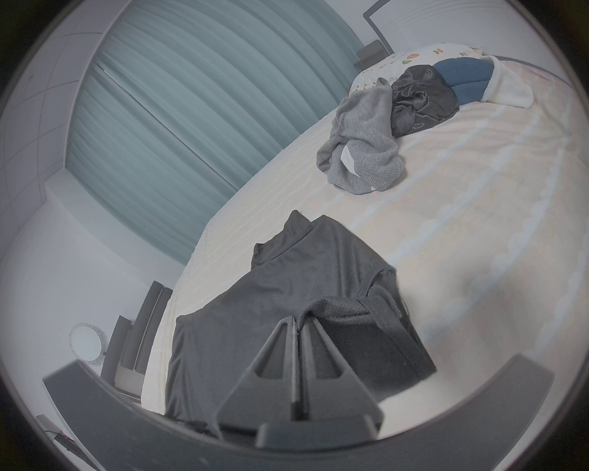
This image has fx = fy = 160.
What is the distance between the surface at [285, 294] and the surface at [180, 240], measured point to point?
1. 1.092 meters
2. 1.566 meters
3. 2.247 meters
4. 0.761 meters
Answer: 3
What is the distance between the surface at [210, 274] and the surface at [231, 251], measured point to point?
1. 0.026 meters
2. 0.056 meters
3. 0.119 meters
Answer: 3
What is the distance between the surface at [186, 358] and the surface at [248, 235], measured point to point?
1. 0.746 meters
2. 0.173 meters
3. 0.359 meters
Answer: 3
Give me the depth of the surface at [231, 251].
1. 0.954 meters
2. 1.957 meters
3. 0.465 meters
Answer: 3
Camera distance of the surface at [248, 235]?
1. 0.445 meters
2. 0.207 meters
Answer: 1
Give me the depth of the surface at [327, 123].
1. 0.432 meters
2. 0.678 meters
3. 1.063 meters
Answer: 2
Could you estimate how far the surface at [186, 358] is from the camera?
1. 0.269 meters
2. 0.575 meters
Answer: 1
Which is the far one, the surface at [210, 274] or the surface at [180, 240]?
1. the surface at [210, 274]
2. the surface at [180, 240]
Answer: 2
